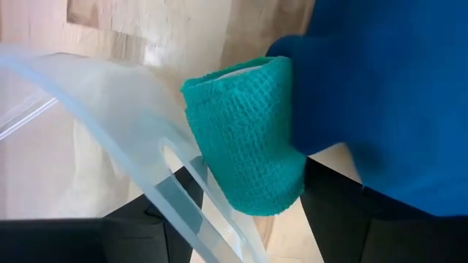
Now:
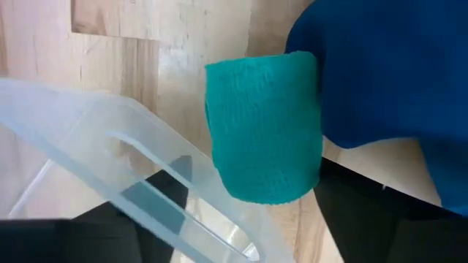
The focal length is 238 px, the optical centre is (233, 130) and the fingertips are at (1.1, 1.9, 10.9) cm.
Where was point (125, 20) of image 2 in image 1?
[117, 17]
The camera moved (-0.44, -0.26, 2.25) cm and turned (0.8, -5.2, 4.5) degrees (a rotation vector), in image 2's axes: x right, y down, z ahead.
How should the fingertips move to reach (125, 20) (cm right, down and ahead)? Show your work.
Same point in image 1: (117, 17)
Lens distortion: small
Without the rotation = (117, 17) rotated by (-0.8, 5.2, -4.5) degrees = (135, 34)
Disparity in y = 34 - 20 = 14 px
Pixels from centre = 34 - 130 = -96 px
Depth = (focal length * move down - pixels from centre * move ahead) / disparity = (238 * (-0.26) - (-96) * 2.25) / 14 = (-61.88 - (-216)) / 14 = 154.12 / 14 = 11.0 cm
Right of the camera = (x - centre x) * depth / focal length = (125 - 233) * 11.0 / 238 = -5.0 cm
Down from the camera = (y - centre y) * depth / focal length = (20 - 130) * 11.0 / 238 = -5.1 cm
Offset = (right, down, depth) - fingertips = (-5.0, -5.1, 11.0) - (1.1, 1.9, 10.9) = (-6.1, -7.0, 0.1) cm
Between the fingers? no
